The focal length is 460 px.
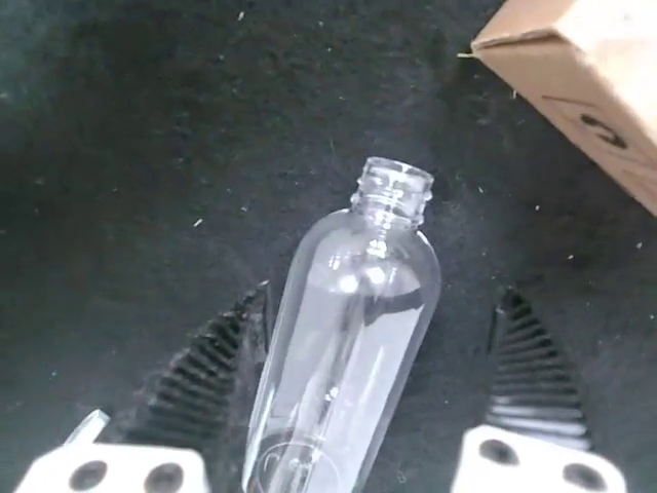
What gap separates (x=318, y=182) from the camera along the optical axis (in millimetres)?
145

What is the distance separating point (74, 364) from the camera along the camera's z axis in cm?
16.4

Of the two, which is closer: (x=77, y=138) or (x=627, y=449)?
(x=77, y=138)

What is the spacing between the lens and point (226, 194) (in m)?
0.145

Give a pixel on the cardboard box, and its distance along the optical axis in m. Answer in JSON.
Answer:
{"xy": [585, 83], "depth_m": 0.093}

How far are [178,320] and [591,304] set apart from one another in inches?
5.60

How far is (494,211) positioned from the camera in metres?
0.150

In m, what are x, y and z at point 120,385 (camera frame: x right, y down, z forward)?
(-0.072, 0.051, 0.167)

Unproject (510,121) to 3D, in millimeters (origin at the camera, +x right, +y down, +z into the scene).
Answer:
(57, -36, 141)

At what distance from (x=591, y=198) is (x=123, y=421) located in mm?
145

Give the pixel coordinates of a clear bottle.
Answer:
[354, 309]

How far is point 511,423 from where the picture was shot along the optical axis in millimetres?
84

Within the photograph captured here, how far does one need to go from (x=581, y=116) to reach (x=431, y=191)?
0.046 m

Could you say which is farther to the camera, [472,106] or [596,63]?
[472,106]

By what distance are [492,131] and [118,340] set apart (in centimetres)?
14.0

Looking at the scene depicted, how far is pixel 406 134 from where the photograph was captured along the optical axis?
141mm

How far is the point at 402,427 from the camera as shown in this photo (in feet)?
0.580

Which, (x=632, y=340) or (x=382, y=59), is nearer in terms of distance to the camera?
(x=382, y=59)

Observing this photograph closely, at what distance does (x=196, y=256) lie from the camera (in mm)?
152
